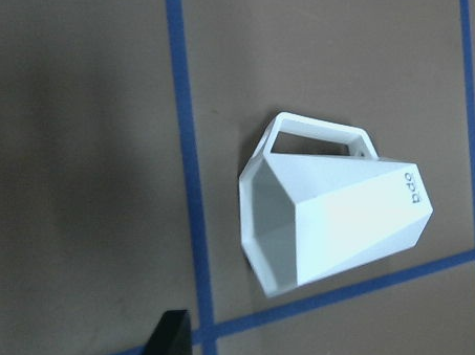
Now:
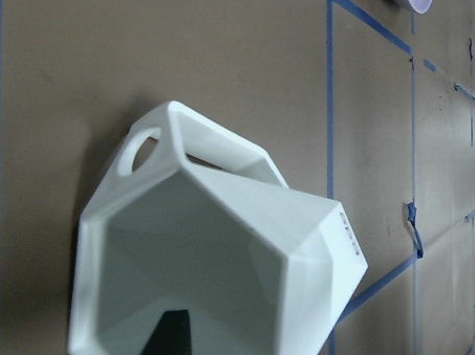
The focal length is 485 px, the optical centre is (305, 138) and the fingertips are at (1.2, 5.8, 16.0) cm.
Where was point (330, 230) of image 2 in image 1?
[377, 186]
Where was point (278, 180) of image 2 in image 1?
[368, 151]
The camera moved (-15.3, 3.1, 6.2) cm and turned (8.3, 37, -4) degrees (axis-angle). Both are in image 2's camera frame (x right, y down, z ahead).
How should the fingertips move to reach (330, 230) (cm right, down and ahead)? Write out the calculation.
In image 1: (377, 186)
Lens distortion: small
Without the rotation = (377, 186) rotated by (-8.3, -37, 4) degrees = (31, 266)
Shift in x = 31 − 330 = -299 px
Pixels from centre = 31 − 305 = -274 px
Depth = (focal length × move right − pixels from centre × move ahead) ÷ shift = (485 × (-15.3) − (-274) × 6.2) ÷ (-299) = (-7420.5 − (-1698.8)) ÷ (-299) = -5721.7 ÷ (-299) = 19.1 cm
Right of the camera = (x − centre x) × depth ÷ focal length = (330 − 305) × 19.1 ÷ 485 = 1.0 cm
Down from the camera = (y − centre y) × depth ÷ focal length = (230 − 138) × 19.1 ÷ 485 = 3.6 cm
Offset = (right, down, depth) − fingertips = (1.0, 3.6, 19.1) − (1.2, 5.8, 16.0) = (-0.2, -2.2, 3.1) cm
Would the fingertips close on that exact spot? no
